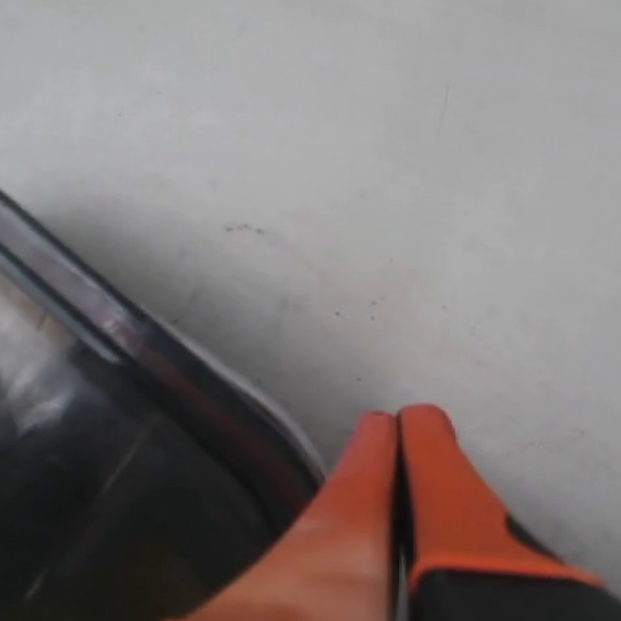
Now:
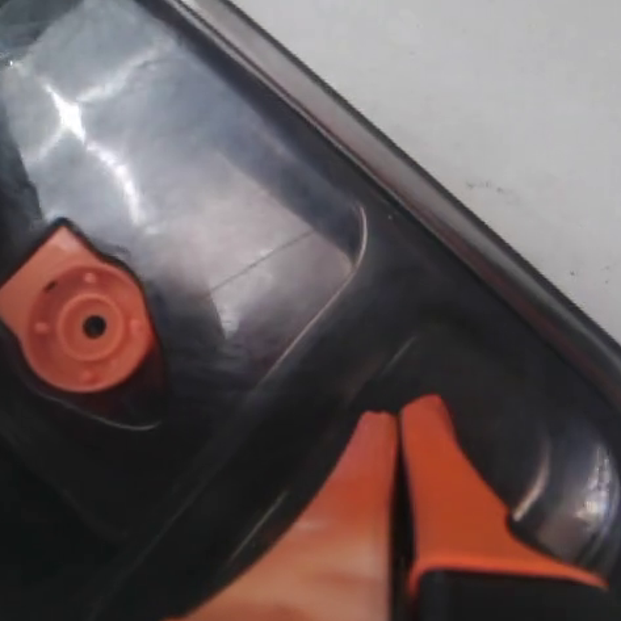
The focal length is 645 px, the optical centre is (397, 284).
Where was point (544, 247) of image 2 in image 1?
[308, 288]
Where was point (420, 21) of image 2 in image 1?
[169, 59]
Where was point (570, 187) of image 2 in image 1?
[332, 221]
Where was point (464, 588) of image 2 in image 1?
on the gripper
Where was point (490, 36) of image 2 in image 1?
[242, 69]
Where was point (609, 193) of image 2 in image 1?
[372, 224]
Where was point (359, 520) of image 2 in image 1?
on the gripper
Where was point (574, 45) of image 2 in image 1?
[329, 72]
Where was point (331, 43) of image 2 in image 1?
[74, 91]
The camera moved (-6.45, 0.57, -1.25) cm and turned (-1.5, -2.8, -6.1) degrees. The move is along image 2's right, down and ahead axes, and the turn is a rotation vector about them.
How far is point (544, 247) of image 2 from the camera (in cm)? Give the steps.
In image 1: (308, 288)
Lens distortion: small
Corrected for the turn = (308, 288) rotated by (1.5, 2.8, 6.1) degrees = (341, 263)
Shift in x = 341 - 544 = -203 px
Pixels from centre = 341 - 397 = -56 px
Depth = (focal length * move right - pixels from centre * move ahead) / shift = (645 * (-6.45) - (-56) * (-1.25)) / (-203) = (-4160.25 - 70) / (-203) = -4230.25 / (-203) = 20.8 cm
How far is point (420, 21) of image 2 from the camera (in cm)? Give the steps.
In image 1: (169, 59)
Lens distortion: small
Corrected for the turn = (169, 59) rotated by (1.5, 2.8, 6.1) degrees = (228, 22)
Shift in x = 228 - 420 = -192 px
Pixels from centre = 228 - 397 = -169 px
Depth = (focal length * move right - pixels from centre * move ahead) / shift = (645 * (-6.45) - (-169) * (-1.25)) / (-192) = (-4160.25 - 211.25) / (-192) = -4371.5 / (-192) = 22.8 cm
